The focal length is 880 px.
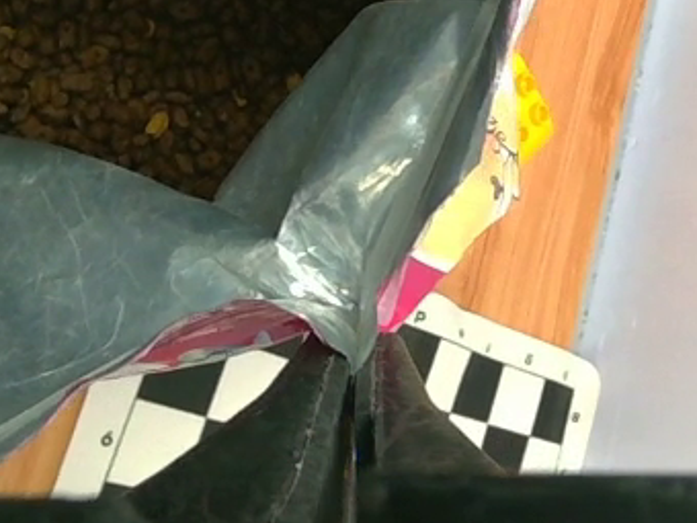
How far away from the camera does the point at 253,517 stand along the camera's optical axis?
7.3cm

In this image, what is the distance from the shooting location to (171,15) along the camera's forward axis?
339mm

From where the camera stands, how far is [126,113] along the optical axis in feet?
1.122

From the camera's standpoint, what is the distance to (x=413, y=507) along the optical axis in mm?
34

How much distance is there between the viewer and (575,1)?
1.771ft

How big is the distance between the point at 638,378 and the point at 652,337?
0.027 meters

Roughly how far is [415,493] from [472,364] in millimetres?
483

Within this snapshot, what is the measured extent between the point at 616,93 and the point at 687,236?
0.106 metres

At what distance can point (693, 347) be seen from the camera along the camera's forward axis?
0.520 metres

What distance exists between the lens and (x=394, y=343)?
13.6cm

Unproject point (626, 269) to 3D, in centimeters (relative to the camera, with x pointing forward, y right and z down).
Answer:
(57.1, 18.4, 0.5)

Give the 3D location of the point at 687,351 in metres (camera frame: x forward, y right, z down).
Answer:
(0.523, 0.206, 0.055)

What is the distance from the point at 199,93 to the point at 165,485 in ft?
0.930

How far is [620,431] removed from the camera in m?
0.546

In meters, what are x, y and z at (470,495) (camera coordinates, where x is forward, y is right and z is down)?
(0.034, 0.005, 0.009)

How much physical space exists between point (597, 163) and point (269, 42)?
11.51 inches

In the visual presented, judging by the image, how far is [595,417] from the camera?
1.844 ft

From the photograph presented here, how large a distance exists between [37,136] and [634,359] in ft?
1.256
